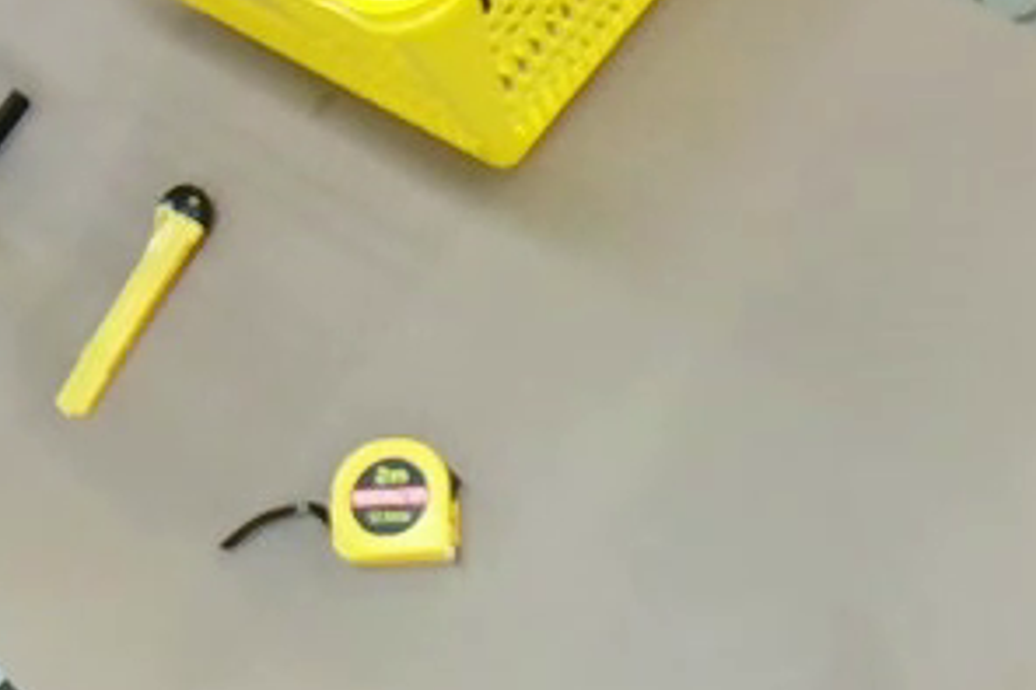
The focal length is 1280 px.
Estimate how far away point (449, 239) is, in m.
0.652
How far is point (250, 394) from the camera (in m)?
0.649
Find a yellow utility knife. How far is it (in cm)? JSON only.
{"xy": [180, 215], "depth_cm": 67.6}
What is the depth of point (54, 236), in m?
0.714
